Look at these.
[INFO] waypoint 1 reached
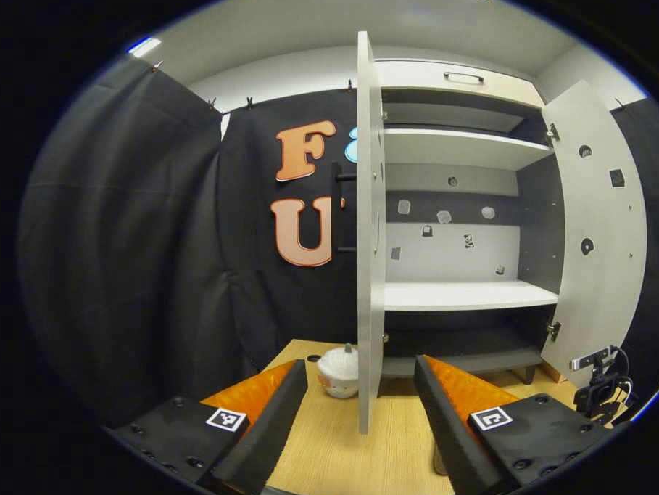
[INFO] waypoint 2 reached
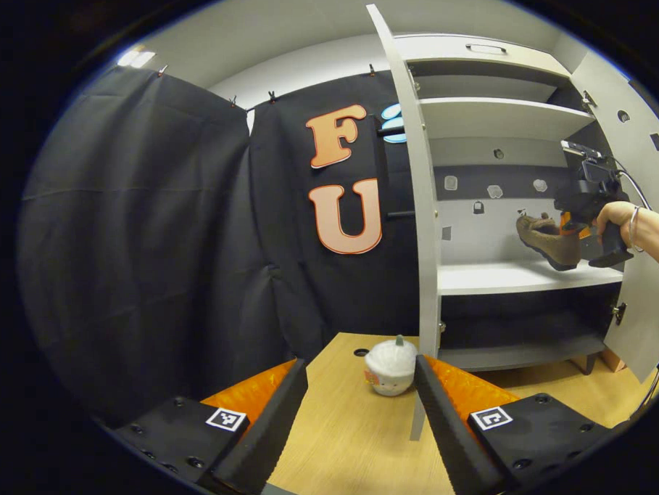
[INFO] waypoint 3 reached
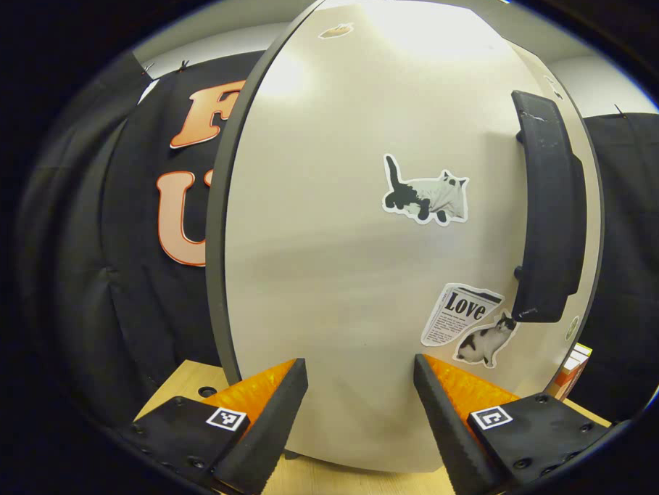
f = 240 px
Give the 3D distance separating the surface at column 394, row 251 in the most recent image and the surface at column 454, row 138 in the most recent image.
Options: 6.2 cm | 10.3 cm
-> 10.3 cm
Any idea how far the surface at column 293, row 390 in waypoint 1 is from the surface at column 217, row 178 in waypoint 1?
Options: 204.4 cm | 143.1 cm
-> 143.1 cm
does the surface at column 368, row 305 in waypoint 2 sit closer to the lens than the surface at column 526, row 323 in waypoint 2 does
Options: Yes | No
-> No
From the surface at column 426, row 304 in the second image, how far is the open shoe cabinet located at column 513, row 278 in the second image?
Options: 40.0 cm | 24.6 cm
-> 40.0 cm
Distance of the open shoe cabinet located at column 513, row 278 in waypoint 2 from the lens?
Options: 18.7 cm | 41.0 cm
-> 41.0 cm
